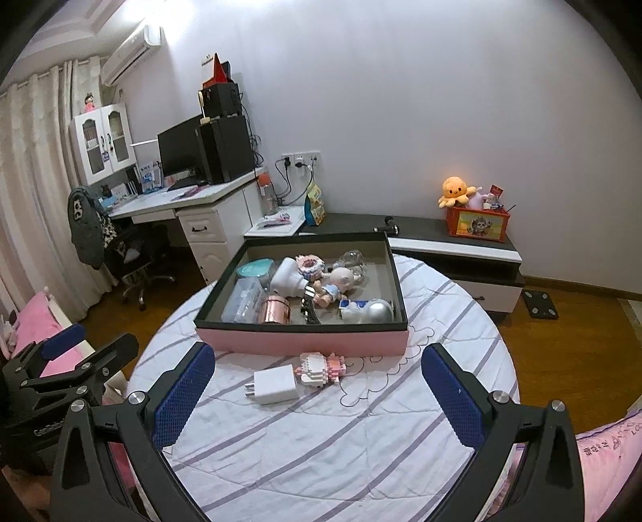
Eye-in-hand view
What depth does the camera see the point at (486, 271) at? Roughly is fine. 1010 mm
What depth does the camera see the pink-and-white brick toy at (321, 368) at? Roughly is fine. 269 mm
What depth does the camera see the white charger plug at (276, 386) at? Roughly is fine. 259 mm
